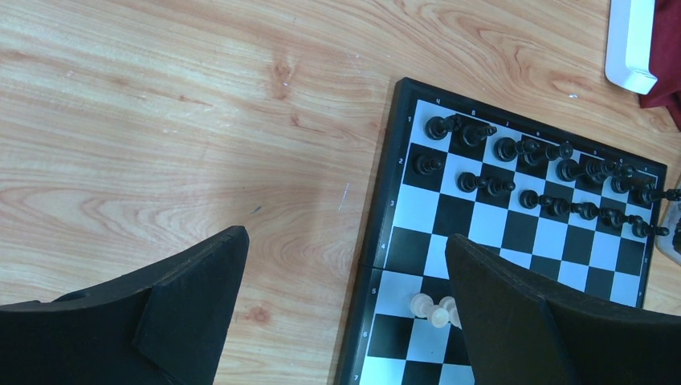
### Looking at the gripper, is the board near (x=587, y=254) off to its left or its right? Use a full sentence.
With respect to the fingers, the board is located on the right.

### Teleop check — nudging the hand 0.036 m forward, would it still be short of the board? True or false?
true

